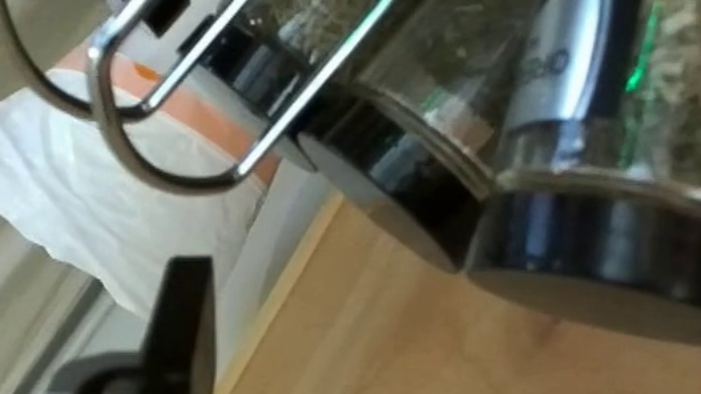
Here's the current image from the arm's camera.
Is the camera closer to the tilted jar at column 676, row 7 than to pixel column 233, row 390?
yes
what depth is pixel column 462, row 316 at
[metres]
Estimated at 0.450 m.
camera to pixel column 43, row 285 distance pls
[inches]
Approximately 60.0 in.
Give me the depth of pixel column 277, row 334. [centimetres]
It's 64.8 cm away.
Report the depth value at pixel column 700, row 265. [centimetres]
Depth: 14.0 cm.
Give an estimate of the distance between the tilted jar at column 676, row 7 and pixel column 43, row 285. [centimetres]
I get 148.6 cm.
